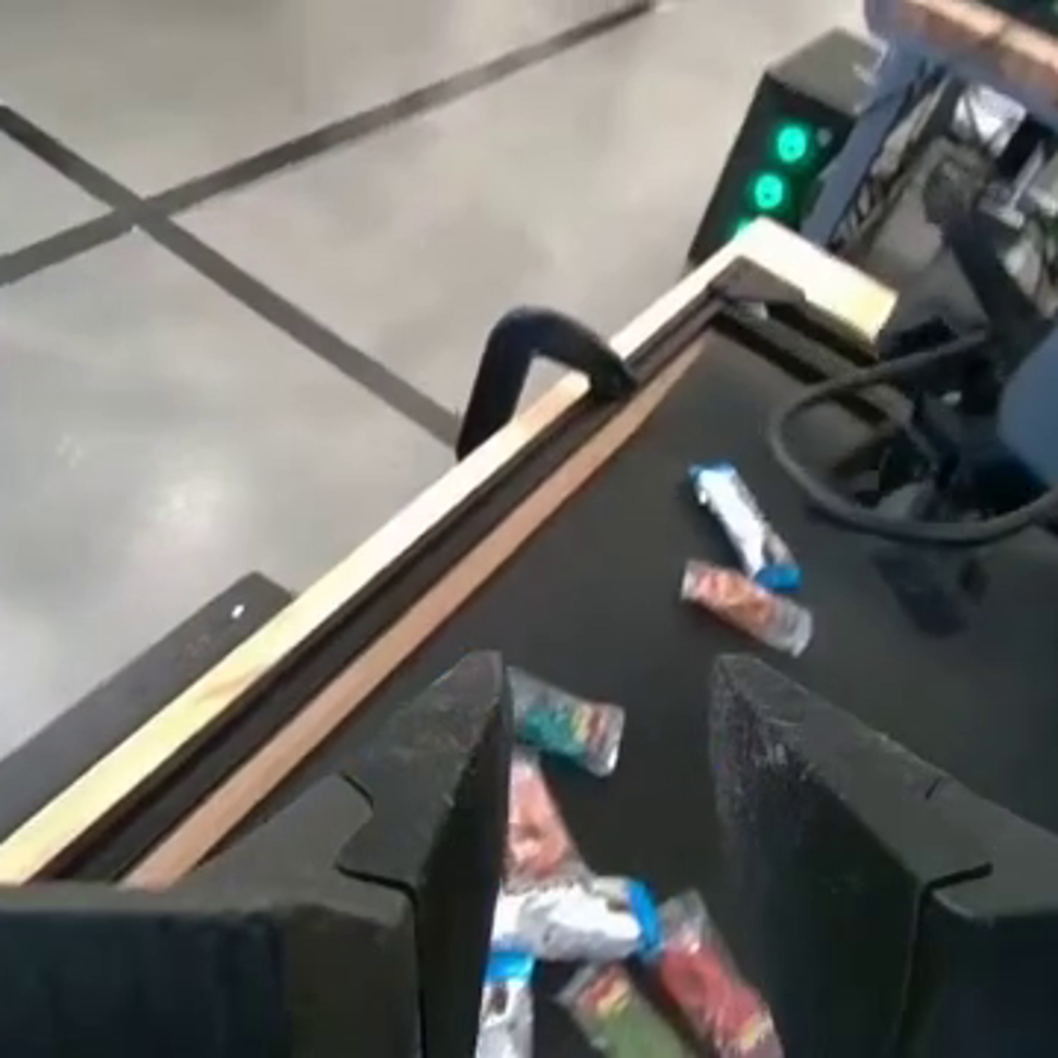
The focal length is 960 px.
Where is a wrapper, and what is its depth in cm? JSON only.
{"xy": [718, 589], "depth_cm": 53.6}
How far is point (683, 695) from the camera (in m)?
0.494
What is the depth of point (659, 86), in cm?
304.0
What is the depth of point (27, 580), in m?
1.419
